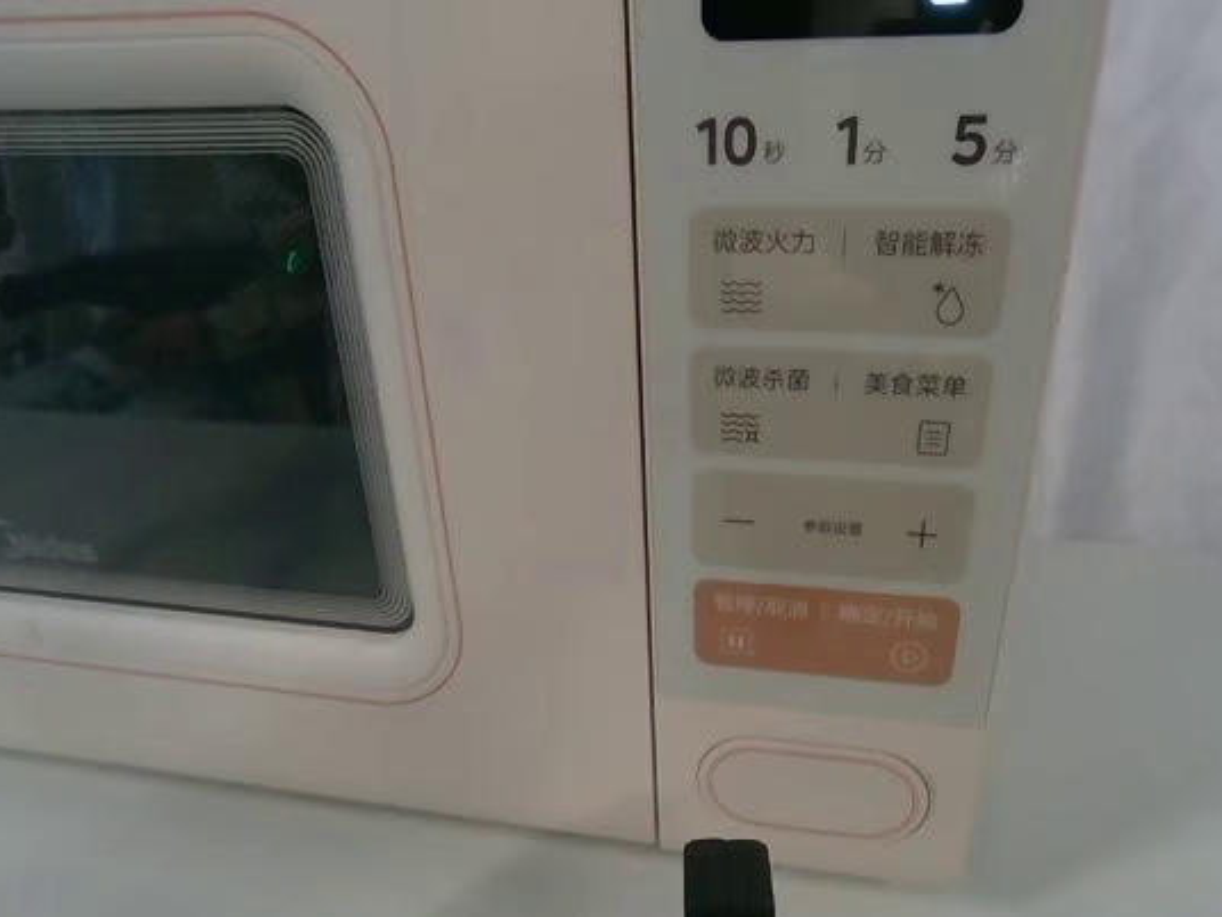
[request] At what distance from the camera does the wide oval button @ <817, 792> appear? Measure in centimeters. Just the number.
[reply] 22.5
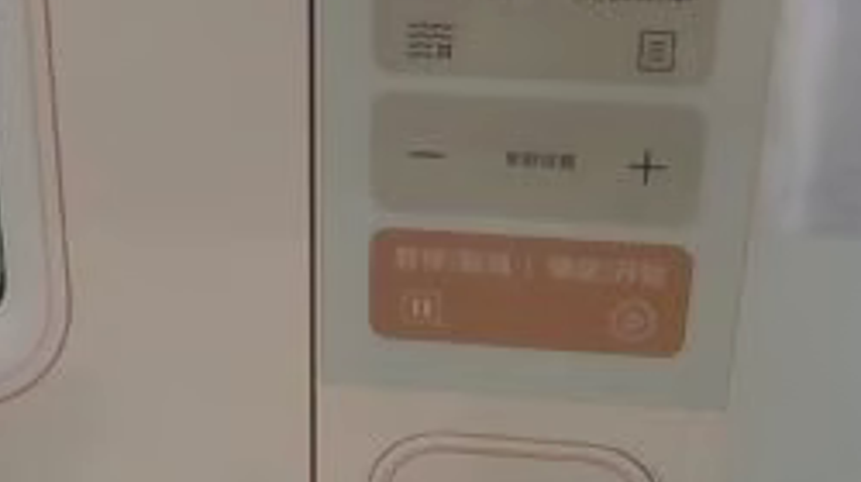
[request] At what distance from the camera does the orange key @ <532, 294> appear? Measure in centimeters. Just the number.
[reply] 25.2
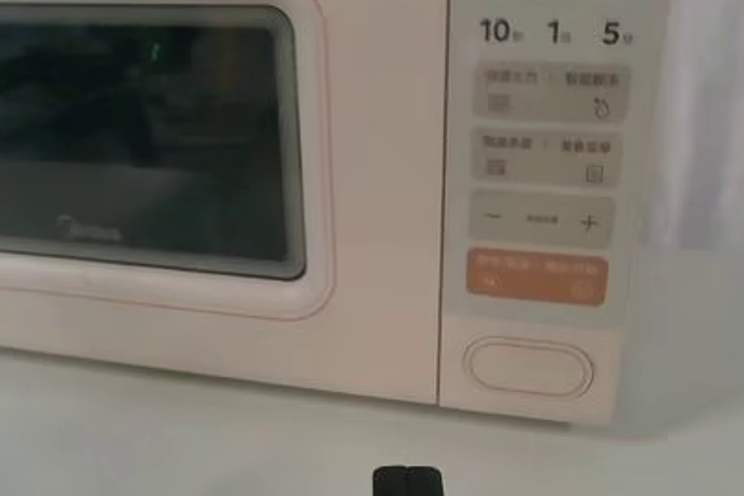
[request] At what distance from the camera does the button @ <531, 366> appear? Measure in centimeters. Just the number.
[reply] 32.8
